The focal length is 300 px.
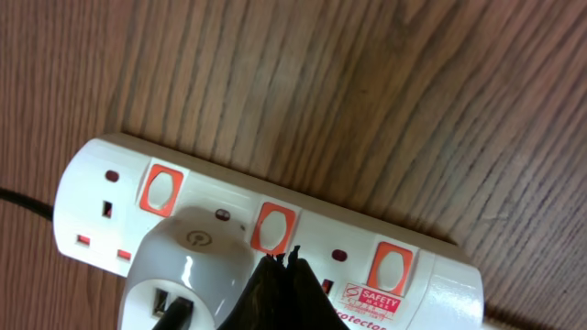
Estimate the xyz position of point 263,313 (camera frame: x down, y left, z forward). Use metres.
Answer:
(0.031, 0.006, 0.061)

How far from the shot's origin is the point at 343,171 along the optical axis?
0.14 meters

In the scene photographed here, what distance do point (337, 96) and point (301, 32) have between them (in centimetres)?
3.2

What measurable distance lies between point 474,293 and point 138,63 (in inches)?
7.34

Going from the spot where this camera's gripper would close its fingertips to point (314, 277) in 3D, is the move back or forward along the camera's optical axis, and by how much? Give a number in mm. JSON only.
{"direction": "back", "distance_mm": 17}

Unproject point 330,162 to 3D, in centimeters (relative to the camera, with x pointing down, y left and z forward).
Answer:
(0.0, -1.9, 14.4)

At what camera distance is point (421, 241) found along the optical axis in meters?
0.14

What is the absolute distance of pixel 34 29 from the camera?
14.7 cm

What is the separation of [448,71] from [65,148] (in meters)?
0.20

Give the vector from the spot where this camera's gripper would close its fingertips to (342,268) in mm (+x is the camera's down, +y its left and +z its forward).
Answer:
(11, -23, 36)

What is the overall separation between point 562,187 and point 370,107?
95 mm

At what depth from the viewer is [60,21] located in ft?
0.47

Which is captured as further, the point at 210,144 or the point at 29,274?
the point at 29,274

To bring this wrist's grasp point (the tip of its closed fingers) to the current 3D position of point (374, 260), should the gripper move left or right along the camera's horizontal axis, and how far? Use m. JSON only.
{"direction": "right", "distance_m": 0.037}

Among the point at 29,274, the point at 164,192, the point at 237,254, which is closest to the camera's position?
the point at 237,254

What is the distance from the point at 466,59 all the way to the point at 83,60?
180 millimetres

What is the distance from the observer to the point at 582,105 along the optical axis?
12.5 centimetres

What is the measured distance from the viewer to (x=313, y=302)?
0.06 m

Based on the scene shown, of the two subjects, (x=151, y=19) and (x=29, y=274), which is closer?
(x=151, y=19)

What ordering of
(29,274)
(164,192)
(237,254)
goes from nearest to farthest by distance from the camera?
(237,254), (164,192), (29,274)

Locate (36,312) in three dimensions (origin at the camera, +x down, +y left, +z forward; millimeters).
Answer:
(101, 173, 200)

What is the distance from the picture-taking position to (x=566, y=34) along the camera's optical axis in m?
0.12

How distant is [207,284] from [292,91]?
8.8cm

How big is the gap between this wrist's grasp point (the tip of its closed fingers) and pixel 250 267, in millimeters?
28

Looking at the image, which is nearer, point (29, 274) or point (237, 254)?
point (237, 254)

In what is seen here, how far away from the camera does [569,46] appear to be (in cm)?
12.0

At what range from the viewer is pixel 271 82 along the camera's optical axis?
0.14 meters
